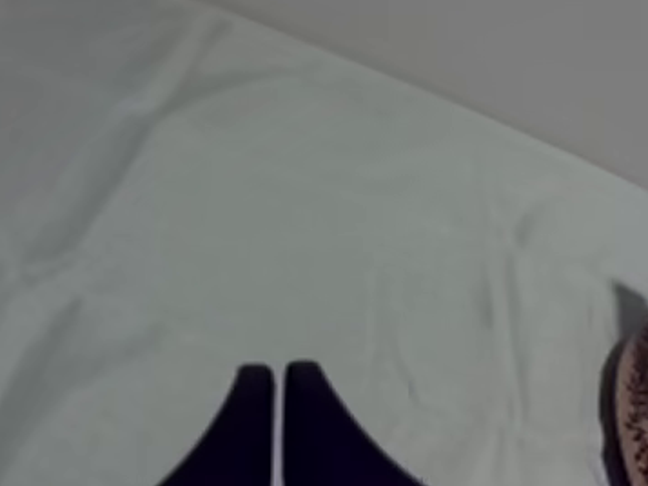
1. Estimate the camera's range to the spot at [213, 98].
About 52.3 cm.
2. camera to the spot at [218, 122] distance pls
About 50.2 cm.
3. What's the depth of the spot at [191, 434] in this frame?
About 30.9 cm.
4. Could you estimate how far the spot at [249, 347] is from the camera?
About 36.4 cm.
